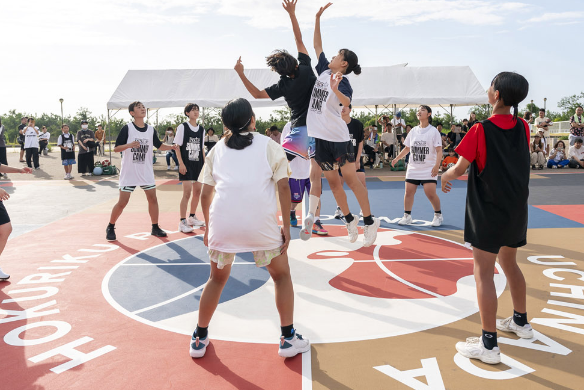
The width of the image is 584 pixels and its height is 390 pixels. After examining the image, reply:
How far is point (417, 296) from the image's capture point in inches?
186

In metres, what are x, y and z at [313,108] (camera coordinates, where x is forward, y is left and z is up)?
(5.51, -0.26, 1.00)

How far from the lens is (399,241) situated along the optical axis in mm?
6914

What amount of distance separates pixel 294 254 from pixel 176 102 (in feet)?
47.3

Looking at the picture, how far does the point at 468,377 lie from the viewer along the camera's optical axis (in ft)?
10.6

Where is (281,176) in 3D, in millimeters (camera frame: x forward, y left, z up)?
(3342, 69, 134)

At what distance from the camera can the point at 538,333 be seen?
3828 millimetres

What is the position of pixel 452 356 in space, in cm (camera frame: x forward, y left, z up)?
(352, -115, -114)

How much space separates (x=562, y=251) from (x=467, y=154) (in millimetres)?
3864

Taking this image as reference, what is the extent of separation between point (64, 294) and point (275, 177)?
295 cm

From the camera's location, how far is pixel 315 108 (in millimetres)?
5501

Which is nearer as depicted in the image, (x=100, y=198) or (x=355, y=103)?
(x=100, y=198)

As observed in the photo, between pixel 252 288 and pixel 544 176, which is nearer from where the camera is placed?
pixel 252 288

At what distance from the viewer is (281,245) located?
3.41 m

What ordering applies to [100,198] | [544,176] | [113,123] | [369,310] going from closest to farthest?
1. [369,310]
2. [100,198]
3. [544,176]
4. [113,123]

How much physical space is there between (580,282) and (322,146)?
305 cm

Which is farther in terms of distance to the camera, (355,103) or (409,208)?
(355,103)

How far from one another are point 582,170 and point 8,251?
18542 millimetres

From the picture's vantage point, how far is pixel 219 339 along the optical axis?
3931mm

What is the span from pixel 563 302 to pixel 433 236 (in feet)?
9.41

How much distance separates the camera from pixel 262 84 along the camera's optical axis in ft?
68.6

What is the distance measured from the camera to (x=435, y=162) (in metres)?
7.78

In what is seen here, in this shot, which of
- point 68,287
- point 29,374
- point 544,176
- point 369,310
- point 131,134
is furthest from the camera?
point 544,176
